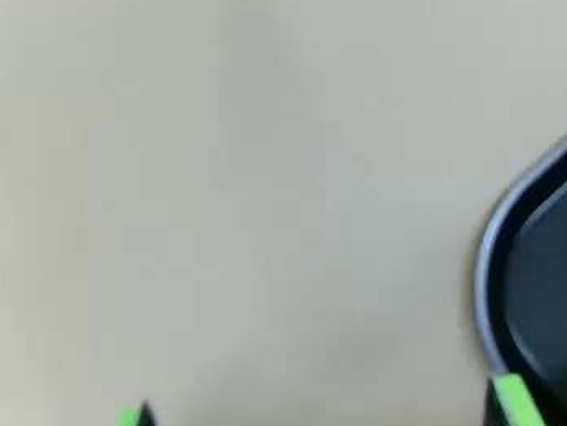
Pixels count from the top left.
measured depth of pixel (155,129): 11 inches
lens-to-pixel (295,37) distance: 10 inches
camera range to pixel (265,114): 10 inches
